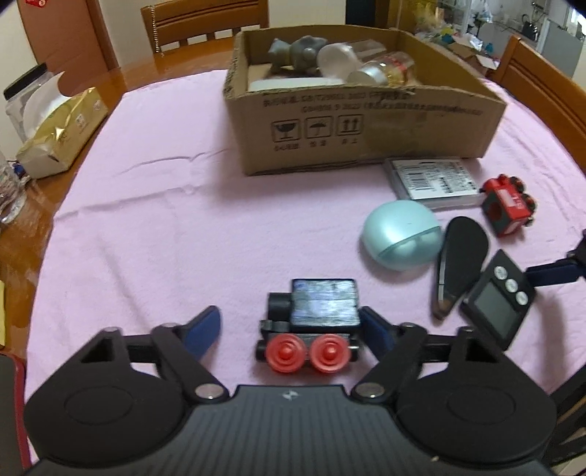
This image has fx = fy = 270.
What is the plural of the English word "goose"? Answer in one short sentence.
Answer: The plural of "goose" is "geese".
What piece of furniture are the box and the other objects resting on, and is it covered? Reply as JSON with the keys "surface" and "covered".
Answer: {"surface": "table", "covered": true}
Check whether the distance from the camera to the spot at [318, 304] is below 20 centimetres. True or false?
Answer: True
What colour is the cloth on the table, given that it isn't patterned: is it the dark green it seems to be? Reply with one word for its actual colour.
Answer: Pink
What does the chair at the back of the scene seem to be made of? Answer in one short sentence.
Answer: The chair seems to be made of wood.
